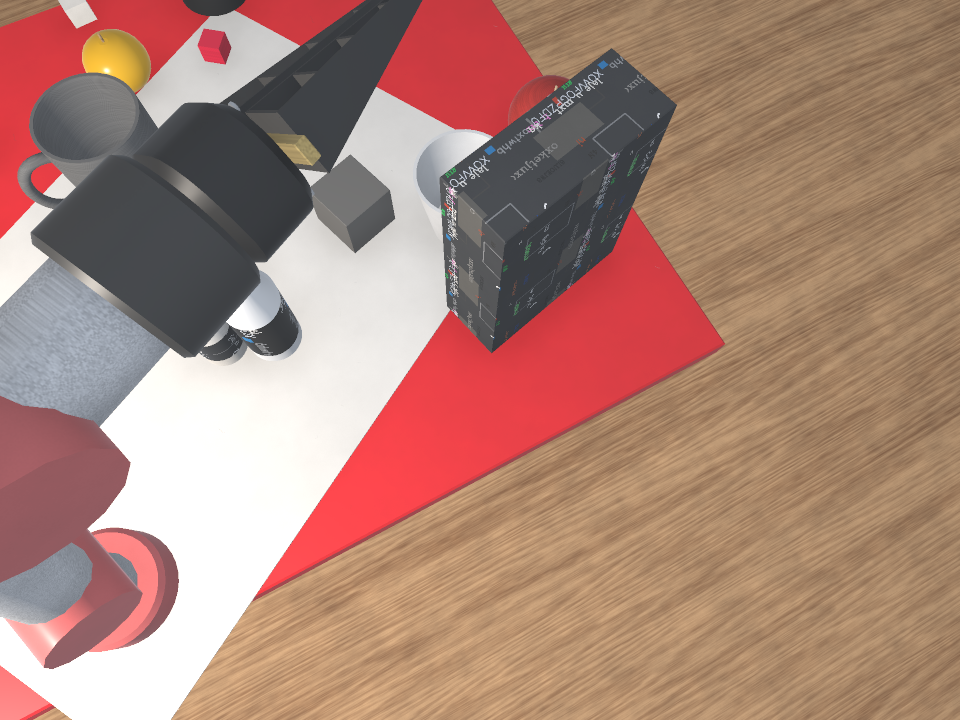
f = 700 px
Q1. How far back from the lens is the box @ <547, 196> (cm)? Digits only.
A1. 44.8

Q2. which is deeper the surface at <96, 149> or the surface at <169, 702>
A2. surface at <96, 149>

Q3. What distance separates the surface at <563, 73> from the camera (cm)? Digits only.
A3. 172.5

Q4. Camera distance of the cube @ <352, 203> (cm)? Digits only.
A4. 63.1

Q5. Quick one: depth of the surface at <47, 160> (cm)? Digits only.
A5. 59.6

